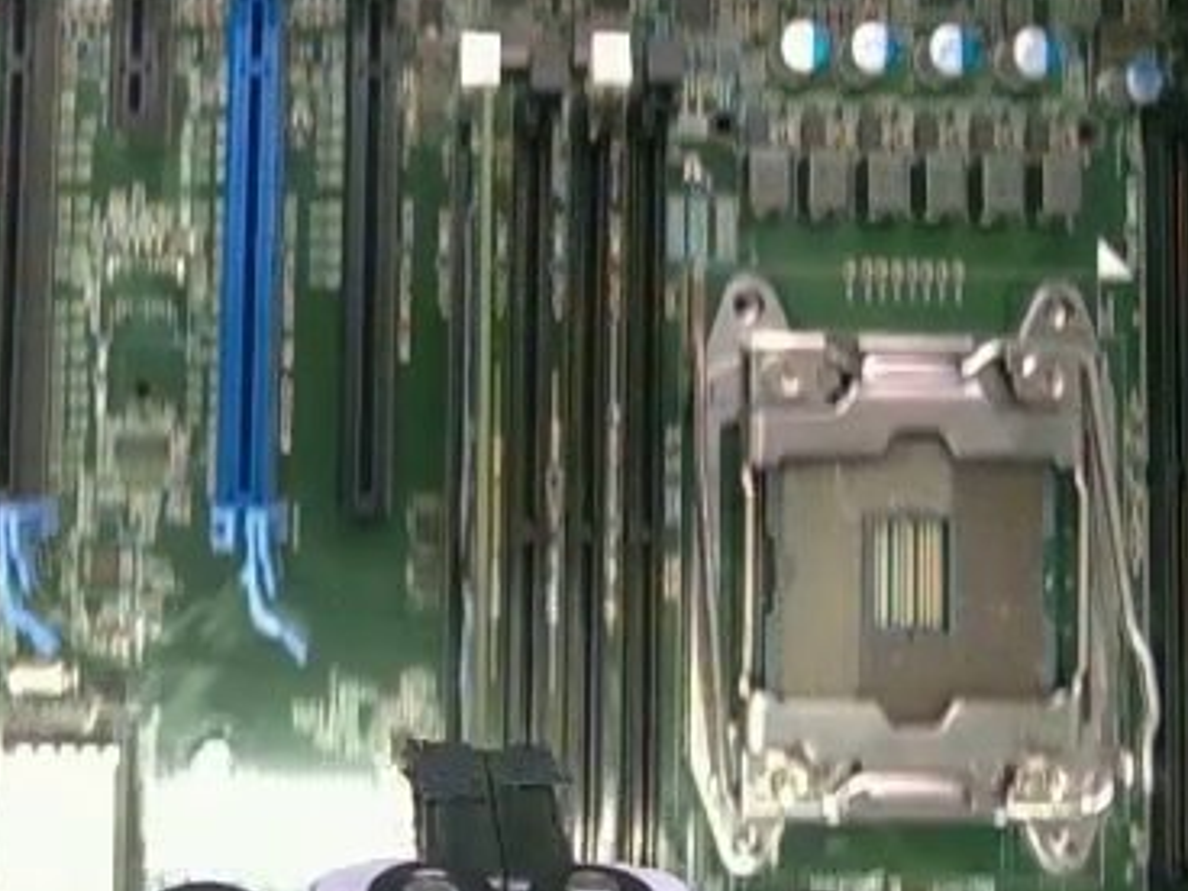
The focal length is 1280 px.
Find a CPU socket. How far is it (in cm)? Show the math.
Position in the image: (915, 614)
Edge pixels: (919, 338), (924, 823)
Apparent span = sqrt((924 - 919)**2 + (823 - 338)**2) = 485 px
Real span ~ 8.3 cm
Depth = focal length * real span / apparent span = 1280 * 8.3 / 485 = 21.9 cm
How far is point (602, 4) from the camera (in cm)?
22.9
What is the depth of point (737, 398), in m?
0.222
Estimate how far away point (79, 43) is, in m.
0.227
